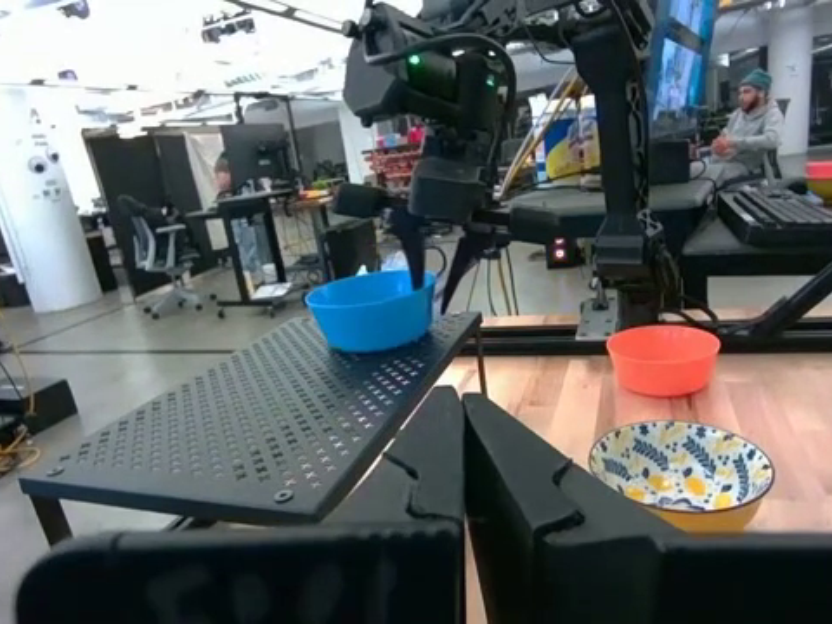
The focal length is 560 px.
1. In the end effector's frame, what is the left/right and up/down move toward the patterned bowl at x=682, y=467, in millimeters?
Aligning the claw with the patterned bowl at x=682, y=467 in the gripper frame takes 179 mm right and 182 mm down.
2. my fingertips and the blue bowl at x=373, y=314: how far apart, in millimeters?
The fingertips are 353 mm from the blue bowl at x=373, y=314.
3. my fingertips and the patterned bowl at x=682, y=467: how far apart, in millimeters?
The fingertips are 352 mm from the patterned bowl at x=682, y=467.
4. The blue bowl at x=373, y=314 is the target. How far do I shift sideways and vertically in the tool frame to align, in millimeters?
The sideways and vertical offset from the gripper's axis to the blue bowl at x=373, y=314 is 46 mm left and 100 mm down.
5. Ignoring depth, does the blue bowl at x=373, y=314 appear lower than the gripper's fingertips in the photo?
No.
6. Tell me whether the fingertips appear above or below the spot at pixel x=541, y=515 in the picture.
In the picture, the fingertips are above the spot at pixel x=541, y=515.
